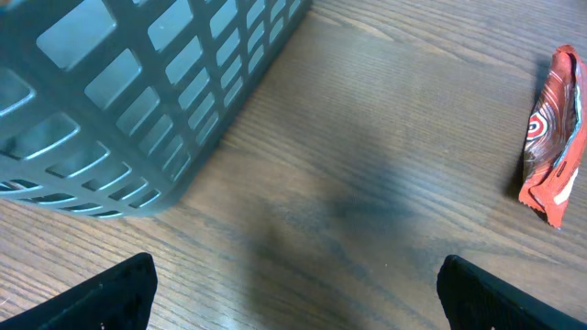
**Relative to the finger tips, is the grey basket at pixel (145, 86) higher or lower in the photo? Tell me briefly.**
In the photo, the grey basket at pixel (145, 86) appears higher than the finger tips.

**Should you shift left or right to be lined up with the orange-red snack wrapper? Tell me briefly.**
Hmm, right.

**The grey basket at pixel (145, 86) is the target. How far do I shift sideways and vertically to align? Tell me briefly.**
You'd go 0.064 m left and 0.047 m up.

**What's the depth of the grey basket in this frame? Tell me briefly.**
The camera is 0.127 m from the grey basket.

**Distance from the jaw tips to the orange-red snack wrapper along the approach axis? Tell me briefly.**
0.163 m along the approach axis.

